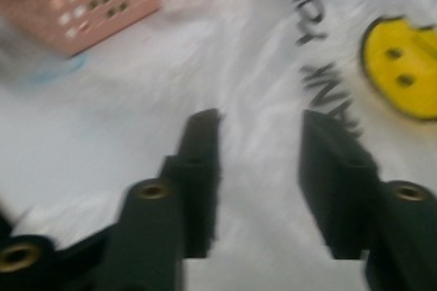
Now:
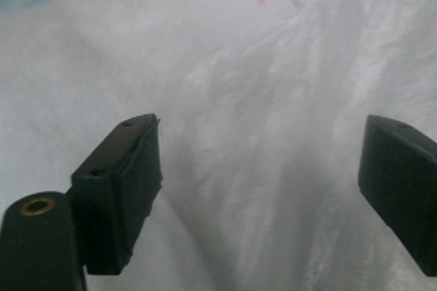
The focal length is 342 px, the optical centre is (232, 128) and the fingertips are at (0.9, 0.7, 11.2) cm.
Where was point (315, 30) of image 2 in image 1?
[213, 50]
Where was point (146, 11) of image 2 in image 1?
[131, 62]
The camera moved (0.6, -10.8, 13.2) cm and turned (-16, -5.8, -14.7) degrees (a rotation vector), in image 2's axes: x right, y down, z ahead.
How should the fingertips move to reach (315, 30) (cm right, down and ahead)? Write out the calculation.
In image 1: (213, 50)
Lens distortion: small
Corrected for the turn = (213, 50) rotated by (16, 5.8, 14.7) degrees = (283, -58)
Parallax in y = -58 − 30 = -88 px
Pixels from centre = -58 − 128 = -186 px
Depth = (focal length × move down − pixels from centre × move ahead) ÷ parallax = (342 × (-10.8) − (-186) × 13.2) ÷ (-88) = (-3693.6 − (-2455.2)) ÷ (-88) = -1238.4 ÷ (-88) = 14.1 cm
Right of the camera = (x − centre x) × depth ÷ focal length = (315 − 232) × 14.1 ÷ 342 = 3.4 cm
Down from the camera = (y − centre y) × depth ÷ focal length = (30 − 128) × 14.1 ÷ 342 = -4.0 cm
From the fingertips = (right, down, depth) − fingertips = (3.4, -4.0, 14.1) − (0.9, 0.7, 11.2) = (2.5, -4.7, 2.9) cm
Between the fingers? no
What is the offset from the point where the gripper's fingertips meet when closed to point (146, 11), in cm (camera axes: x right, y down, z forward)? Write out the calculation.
In image 1: (131, 62)
Lens distortion: small
Corrected for the turn = (131, 62) rotated by (16, 5.8, 14.7) degrees = (193, -64)
Parallax in y = -64 − 11 = -75 px
Pixels from centre = -64 − 128 = -192 px
Depth = (focal length × move down − pixels from centre × move ahead) ÷ parallax = (342 × (-10.8) − (-192) × 13.2) ÷ (-75) = (-3693.6 − (-2534.4)) ÷ (-75) = -1159.2 ÷ (-75) = 15.5 cm
Right of the camera = (x − centre x) × depth ÷ focal length = (146 − 232) × 15.5 ÷ 342 = -3.9 cm
Down from the camera = (y − centre y) × depth ÷ focal length = (11 − 128) × 15.5 ÷ 342 = -5.3 cm
From the fingertips = (right, down, depth) − fingertips = (-3.9, -5.3, 15.5) − (0.9, 0.7, 11.2) = (-4.8, -6.0, 4.3) cm
Between the fingers? no
